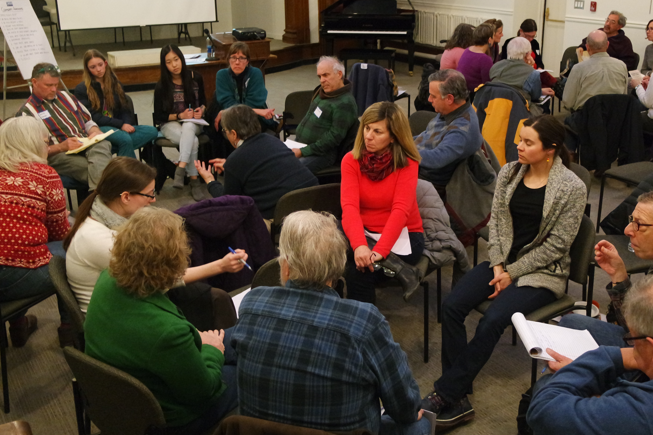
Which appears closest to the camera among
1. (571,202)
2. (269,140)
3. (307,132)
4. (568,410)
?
(568,410)

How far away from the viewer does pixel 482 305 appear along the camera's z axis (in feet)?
9.61

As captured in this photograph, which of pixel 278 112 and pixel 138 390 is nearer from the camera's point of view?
pixel 138 390

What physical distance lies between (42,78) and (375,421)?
3750 millimetres

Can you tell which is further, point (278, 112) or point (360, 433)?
point (278, 112)

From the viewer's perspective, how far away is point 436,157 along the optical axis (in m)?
3.67

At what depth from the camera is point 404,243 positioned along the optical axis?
3.20m

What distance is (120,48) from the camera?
10887 mm

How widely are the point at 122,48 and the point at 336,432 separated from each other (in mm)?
10218

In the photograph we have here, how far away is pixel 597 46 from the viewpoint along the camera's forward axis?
545cm

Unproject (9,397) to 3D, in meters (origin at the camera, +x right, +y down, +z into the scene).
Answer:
(-1.42, 0.80, 3.12)

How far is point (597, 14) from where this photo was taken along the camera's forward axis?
801 centimetres

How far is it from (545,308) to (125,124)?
365 cm

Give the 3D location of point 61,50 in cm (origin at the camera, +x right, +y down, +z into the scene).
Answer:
(-414, -262, 1062)

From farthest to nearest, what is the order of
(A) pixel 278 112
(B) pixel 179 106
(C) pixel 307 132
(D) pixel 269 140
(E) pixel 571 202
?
(A) pixel 278 112
(B) pixel 179 106
(C) pixel 307 132
(D) pixel 269 140
(E) pixel 571 202

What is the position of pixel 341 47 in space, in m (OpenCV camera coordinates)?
(0.25, -2.88, 11.29)

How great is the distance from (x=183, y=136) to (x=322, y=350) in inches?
155

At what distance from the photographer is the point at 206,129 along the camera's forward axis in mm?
5633

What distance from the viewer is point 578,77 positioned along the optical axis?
5.48 metres

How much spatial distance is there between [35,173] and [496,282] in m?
2.14

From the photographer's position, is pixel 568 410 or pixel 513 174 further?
pixel 513 174

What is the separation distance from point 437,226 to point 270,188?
0.95 meters

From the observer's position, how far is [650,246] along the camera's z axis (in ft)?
7.68
